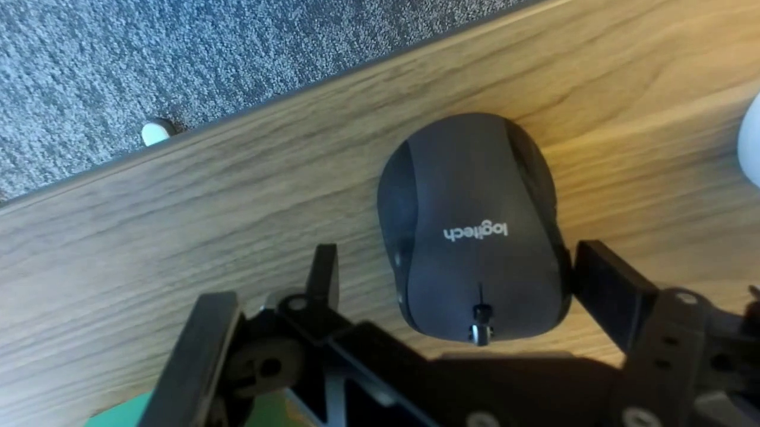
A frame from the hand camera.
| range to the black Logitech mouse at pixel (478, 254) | 14.6 cm |
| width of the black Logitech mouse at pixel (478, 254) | 6.2 cm |
